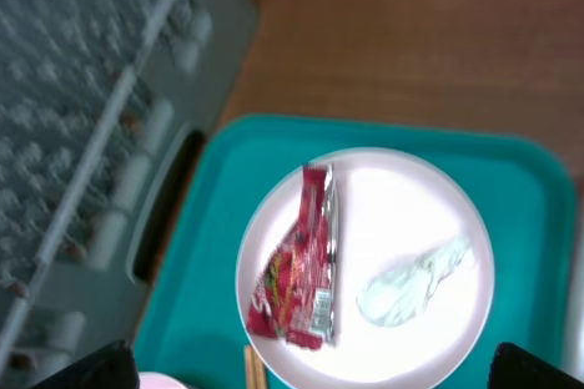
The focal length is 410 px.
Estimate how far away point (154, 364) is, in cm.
34.4
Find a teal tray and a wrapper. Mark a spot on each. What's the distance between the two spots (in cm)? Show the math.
Teal tray: pixel (509, 175), depth ~ 29.9 cm
Wrapper: pixel (291, 311), depth ~ 30.1 cm
Difference across the image ~ 19.1 cm
Depth difference = 30.1 - 29.9 = 0.2 cm
Distance = sqrt(difference across the image**2 + depth difference**2) = sqrt(19.1**2 + 0.2**2) = 19.1 cm
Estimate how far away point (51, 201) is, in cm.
42.9
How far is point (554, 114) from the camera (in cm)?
30.6
